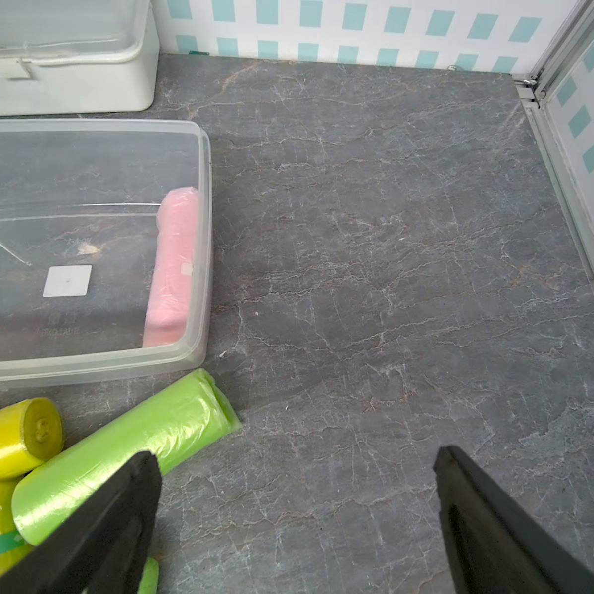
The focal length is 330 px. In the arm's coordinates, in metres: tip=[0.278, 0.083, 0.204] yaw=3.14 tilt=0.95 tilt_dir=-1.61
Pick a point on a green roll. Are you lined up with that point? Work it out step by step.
Green roll: at (177, 421)
Where the gripper would land if lowered vertically: (285, 476)
Offset right in the picture ≈ -0.080 m
Offset up in the picture ≈ 0.033 m
Picture right, in the arm's axes = (cos(yaw), sin(yaw)) = (cos(3.14), sin(3.14)) = (-1.000, 0.002)
Picture up, in the arm's axes = (-sin(yaw), cos(yaw)) = (-0.002, -1.000)
Move = offset right * picture right + offset up * picture up = -0.080 * (-1.000, 0.002) + 0.033 * (-0.002, -1.000) = (0.080, -0.033) m
Target = tip + move = (0.278, 0.083) + (0.080, -0.033) = (0.358, 0.050) m
Length of the move = sqrt(0.080^2 + (-0.033)^2) = 0.087 m
Lined up (within 0.02 m)? 0.087 >= 0.02, so no
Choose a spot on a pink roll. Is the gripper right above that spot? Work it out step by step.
Pink roll: at (177, 217)
Where the gripper would land if lowered vertically: (285, 476)
Offset right in the picture ≈ -0.101 m
Offset up in the picture ≈ 0.192 m
Picture right, in the arm's axes = (cos(yaw), sin(yaw)) = (cos(3.14), sin(3.14)) = (-1.000, 0.002)
Picture up, in the arm's axes = (-sin(yaw), cos(yaw)) = (-0.002, -1.000)
Move = offset right * picture right + offset up * picture up = -0.101 * (-1.000, 0.002) + 0.192 * (-0.002, -1.000) = (0.101, -0.192) m
Target = tip + move = (0.278, 0.083) + (0.101, -0.192) = (0.379, -0.109) m
Length of the move = sqrt(0.101^2 + (-0.192)^2) = 0.217 m
Lined up (within 0.02 m)? 0.217 >= 0.02, so no
